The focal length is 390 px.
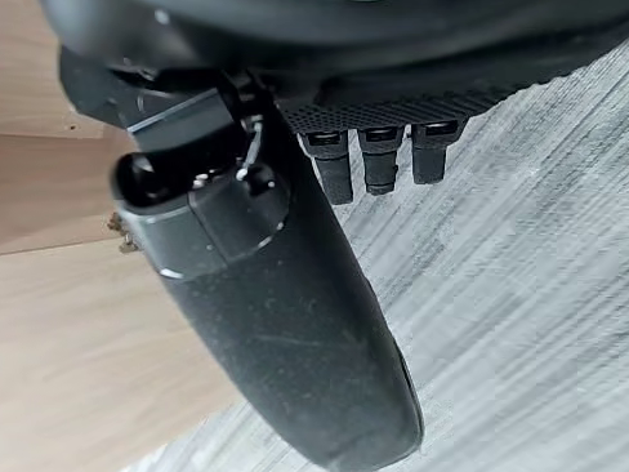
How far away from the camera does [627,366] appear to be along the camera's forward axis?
0.51 metres

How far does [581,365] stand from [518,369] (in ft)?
0.28

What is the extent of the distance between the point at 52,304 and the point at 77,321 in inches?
1.86

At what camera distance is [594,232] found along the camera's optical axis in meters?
0.50

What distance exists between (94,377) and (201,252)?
71.8 cm

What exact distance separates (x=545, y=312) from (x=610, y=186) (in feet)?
0.63

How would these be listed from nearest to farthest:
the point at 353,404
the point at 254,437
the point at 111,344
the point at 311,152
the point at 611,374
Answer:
the point at 353,404 < the point at 311,152 < the point at 611,374 < the point at 111,344 < the point at 254,437

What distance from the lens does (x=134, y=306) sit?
73.6cm

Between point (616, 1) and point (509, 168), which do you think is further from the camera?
point (509, 168)

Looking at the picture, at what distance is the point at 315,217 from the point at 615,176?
555 millimetres

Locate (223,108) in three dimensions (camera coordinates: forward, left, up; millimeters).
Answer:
(57, 13, 19)

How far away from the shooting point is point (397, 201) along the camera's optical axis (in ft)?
2.13

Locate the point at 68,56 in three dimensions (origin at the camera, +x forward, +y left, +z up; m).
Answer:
(0.058, 0.036, 0.026)

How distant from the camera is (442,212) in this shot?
0.61 m

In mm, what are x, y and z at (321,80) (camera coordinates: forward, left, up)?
(62, -1, 25)

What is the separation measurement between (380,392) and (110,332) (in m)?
0.73

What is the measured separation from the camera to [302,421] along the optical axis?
76 mm

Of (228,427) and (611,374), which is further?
(228,427)

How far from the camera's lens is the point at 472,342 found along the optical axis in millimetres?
626

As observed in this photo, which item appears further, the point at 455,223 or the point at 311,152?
the point at 455,223

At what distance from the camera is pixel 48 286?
66.2 centimetres

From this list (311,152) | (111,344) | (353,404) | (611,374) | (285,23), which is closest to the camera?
(285,23)

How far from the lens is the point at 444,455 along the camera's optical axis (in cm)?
71.1
